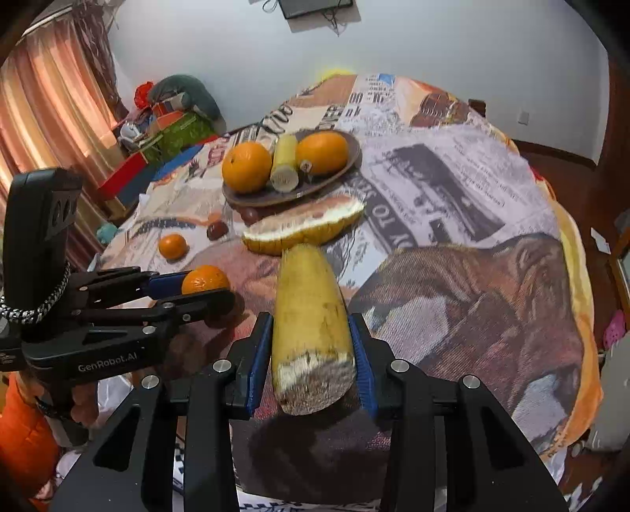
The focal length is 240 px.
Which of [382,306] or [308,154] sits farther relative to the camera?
[308,154]

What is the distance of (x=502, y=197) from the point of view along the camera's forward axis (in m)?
0.202

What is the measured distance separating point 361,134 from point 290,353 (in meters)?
0.354

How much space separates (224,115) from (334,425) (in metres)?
1.941

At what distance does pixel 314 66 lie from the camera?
112.8cm

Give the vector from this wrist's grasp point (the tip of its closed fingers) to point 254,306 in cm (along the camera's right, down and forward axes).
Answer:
(-4.1, -0.2, 5.0)

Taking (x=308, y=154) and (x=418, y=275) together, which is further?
(x=308, y=154)

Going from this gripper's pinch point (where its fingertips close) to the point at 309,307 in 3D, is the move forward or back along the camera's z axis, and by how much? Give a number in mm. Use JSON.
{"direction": "back", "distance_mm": 18}

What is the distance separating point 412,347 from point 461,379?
0.222 ft

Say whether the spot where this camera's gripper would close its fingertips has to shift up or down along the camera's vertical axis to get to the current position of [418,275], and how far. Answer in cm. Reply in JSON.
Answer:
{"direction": "up", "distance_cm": 2.7}

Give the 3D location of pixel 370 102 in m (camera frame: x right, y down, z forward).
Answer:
(0.147, -0.370, 0.469)

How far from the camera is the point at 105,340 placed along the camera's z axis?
7.9 cm

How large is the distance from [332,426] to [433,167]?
279 mm

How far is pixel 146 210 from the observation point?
17.43 inches

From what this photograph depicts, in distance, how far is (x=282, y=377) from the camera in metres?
0.086

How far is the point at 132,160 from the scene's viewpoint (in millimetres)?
894

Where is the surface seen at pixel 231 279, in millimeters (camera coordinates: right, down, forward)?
(-67, 15, 206)

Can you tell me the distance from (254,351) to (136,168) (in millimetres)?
1274

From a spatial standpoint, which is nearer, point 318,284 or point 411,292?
point 318,284

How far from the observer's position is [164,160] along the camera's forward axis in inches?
55.30

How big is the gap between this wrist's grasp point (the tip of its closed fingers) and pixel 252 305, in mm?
67

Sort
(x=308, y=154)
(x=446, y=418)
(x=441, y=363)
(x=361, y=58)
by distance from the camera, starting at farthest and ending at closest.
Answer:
(x=361, y=58) > (x=308, y=154) > (x=441, y=363) > (x=446, y=418)

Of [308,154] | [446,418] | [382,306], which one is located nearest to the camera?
[446,418]

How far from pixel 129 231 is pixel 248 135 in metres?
0.325

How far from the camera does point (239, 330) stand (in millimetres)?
166

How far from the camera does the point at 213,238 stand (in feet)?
0.853

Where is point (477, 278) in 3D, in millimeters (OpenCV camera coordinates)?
(134, 13, 159)
